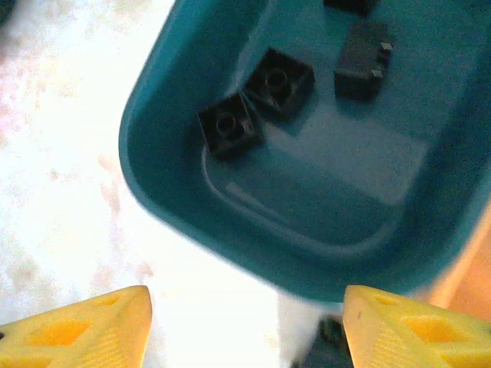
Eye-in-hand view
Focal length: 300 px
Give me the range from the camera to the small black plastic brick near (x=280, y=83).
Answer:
About 7 inches.
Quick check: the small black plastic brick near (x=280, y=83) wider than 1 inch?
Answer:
Yes.
